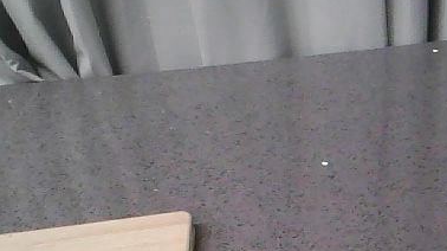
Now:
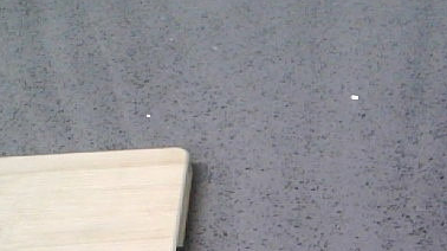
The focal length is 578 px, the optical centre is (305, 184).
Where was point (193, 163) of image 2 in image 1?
[195, 224]
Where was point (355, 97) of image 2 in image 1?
[325, 163]
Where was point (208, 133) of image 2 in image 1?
[206, 199]
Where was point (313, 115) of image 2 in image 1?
[292, 179]
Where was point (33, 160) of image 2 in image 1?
[65, 230]
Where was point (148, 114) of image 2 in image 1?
[155, 188]
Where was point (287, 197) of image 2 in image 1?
[273, 244]
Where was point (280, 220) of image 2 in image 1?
out of view
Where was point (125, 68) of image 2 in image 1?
[134, 153]
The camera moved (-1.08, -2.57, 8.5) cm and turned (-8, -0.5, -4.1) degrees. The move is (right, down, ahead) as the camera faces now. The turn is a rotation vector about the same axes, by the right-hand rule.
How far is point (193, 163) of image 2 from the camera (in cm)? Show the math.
Same point in image 1: (195, 224)
Lens distortion: small
Corrected for the turn = (195, 224) rotated by (8, 0.5, 4.1) degrees = (200, 135)
Shift in y = 135 - 163 = -28 px
Pixels from centre = 135 - 184 = -49 px
Depth = (focal length * move down - pixels from centre * move ahead) / shift = (578 * (-2.57) - (-49) * 8.5) / (-28) = (-1485.46 - (-416.5)) / (-28) = -1068.96 / (-28) = 38.2 cm
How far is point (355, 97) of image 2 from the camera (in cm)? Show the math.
Same point in image 1: (325, 163)
Lens distortion: small
Corrected for the turn = (325, 163) rotated by (8, 0.5, 4.1) degrees = (335, 83)
Shift in x = 335 - 355 = -20 px
Pixels from centre = 335 - 305 = 30 px
Depth = (focal length * move right - pixels from centre * move ahead) / shift = (578 * (-1.08) - 30 * 8.5) / (-20) = (-624.24 - 255) / (-20) = -879.24 / (-20) = 44.0 cm
